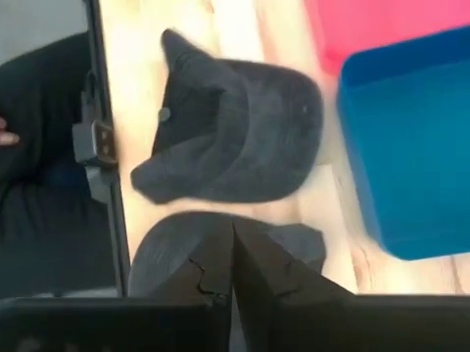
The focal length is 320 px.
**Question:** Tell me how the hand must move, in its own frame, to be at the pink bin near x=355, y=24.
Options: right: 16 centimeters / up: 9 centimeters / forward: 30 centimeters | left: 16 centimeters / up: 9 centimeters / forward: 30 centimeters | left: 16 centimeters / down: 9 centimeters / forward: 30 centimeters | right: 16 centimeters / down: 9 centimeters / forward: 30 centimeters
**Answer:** right: 16 centimeters / up: 9 centimeters / forward: 30 centimeters

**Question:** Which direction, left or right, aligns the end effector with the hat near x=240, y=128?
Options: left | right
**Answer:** right

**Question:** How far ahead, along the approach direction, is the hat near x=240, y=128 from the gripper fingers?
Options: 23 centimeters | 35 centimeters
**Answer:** 23 centimeters

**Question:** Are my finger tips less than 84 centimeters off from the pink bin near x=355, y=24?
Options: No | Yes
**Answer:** Yes

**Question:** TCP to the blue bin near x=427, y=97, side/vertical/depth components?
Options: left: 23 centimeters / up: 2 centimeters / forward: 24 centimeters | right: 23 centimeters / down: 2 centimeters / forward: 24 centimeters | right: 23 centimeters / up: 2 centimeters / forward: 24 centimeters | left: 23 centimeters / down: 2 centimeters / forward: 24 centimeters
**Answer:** right: 23 centimeters / up: 2 centimeters / forward: 24 centimeters

